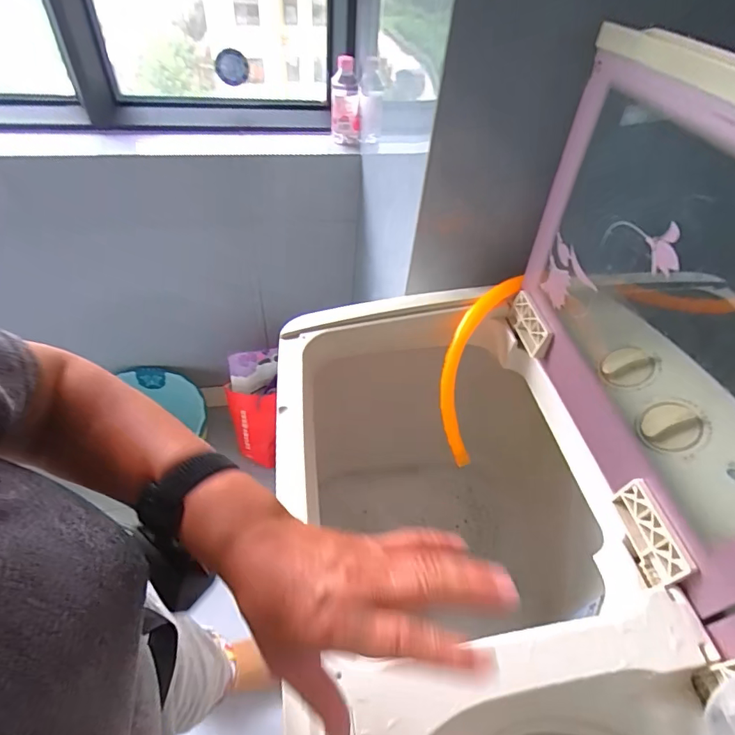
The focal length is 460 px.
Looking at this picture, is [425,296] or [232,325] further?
[232,325]

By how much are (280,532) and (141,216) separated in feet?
3.248

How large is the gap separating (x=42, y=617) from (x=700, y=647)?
0.498m

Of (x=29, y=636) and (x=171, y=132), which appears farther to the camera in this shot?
(x=171, y=132)

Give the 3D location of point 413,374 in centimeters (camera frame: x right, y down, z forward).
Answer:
(8.1, 1.3, 81.6)

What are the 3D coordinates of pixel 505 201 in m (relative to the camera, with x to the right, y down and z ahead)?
(0.241, -0.288, 0.801)

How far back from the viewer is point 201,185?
1.017 metres

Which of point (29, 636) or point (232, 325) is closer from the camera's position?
point (29, 636)

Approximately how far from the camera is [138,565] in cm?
27.6

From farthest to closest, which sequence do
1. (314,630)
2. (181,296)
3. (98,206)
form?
(181,296) → (98,206) → (314,630)

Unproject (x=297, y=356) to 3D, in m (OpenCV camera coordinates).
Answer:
(-0.103, -0.016, 0.676)

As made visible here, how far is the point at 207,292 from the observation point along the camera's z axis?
1.169 m

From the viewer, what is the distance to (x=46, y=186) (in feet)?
3.246

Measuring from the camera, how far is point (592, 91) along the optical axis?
0.471 metres

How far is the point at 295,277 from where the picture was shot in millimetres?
1161

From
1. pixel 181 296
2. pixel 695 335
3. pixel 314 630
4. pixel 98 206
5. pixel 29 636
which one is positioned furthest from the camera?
pixel 181 296

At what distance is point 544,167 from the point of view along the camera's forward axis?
0.729 m

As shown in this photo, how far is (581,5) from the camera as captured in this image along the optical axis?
411 mm

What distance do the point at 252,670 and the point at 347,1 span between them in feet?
5.338

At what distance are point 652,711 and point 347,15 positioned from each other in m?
1.508

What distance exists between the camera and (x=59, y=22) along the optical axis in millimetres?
904

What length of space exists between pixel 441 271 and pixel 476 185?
189mm

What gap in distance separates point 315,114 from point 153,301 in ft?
1.966
